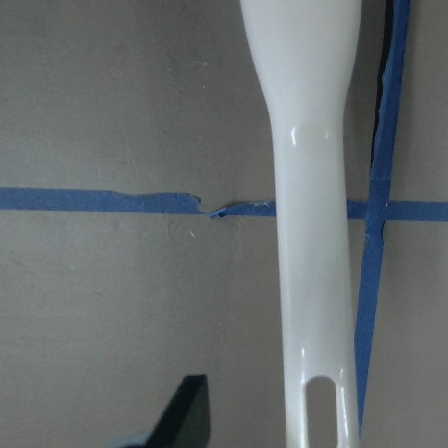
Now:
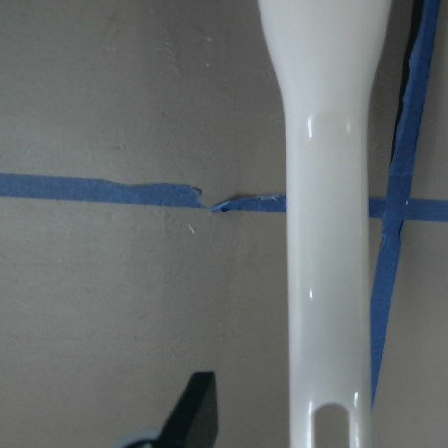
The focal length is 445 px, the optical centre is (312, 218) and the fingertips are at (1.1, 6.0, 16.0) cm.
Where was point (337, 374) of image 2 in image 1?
[325, 351]
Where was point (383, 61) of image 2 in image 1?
[359, 78]
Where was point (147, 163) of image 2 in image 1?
[151, 176]
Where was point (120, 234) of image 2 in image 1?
[127, 240]
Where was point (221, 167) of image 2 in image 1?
[218, 177]
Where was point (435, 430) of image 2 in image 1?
[425, 419]
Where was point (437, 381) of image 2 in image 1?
[425, 370]
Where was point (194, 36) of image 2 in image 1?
[192, 61]
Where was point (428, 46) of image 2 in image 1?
[398, 64]
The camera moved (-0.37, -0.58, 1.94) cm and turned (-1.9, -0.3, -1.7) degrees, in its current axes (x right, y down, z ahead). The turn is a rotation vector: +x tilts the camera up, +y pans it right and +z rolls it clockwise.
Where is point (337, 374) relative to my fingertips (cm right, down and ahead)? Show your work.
Same point in image 1: (325, 351)
Lens distortion: small
Without the rotation = (325, 351) rotated by (1.9, 0.3, 1.7) degrees = (324, 335)
Disparity in y = 335 - 374 = -39 px
Pixels from centre = 335 - 218 = 117 px
Depth = (focal length · move down - pixels from centre · move ahead) / disparity = (445 · (-0.58) - 117 · 1.94) / (-39) = (-258.1 - 226.98) / (-39) = -485.08 / (-39) = 12.4 cm
Right of the camera = (x - centre x) · depth / focal length = (337 - 312) · 12.4 / 445 = 0.7 cm
Down from the camera = (y - centre y) · depth / focal length = (374 - 218) · 12.4 / 445 = 4.3 cm
Offset = (right, down, depth) - fingertips = (0.7, 4.3, 12.4) - (1.1, 6.0, 16.0) = (-0.4, -1.7, -3.6) cm
Would the fingertips close on that exact spot? no
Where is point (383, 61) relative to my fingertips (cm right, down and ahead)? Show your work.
Same point in image 1: (359, 78)
Lens distortion: small
Without the rotation = (359, 78) rotated by (1.9, 0.3, 1.7) degrees = (366, 63)
Disparity in x = 366 - 383 = -17 px
Pixels from centre = 366 - 312 = 54 px
Depth = (focal length · move right - pixels from centre · move ahead) / disparity = (445 · (-0.37) - 54 · 1.94) / (-17) = (-164.65 - 104.76) / (-17) = -269.41 / (-17) = 15.8 cm
Right of the camera = (x - centre x) · depth / focal length = (383 - 312) · 15.8 / 445 = 2.5 cm
Down from the camera = (y - centre y) · depth / focal length = (61 - 218) · 15.8 / 445 = -5.6 cm
Offset = (right, down, depth) - fingertips = (2.5, -5.6, 15.8) - (1.1, 6.0, 16.0) = (1.4, -11.6, -0.2) cm
Would the fingertips close on that exact spot? no
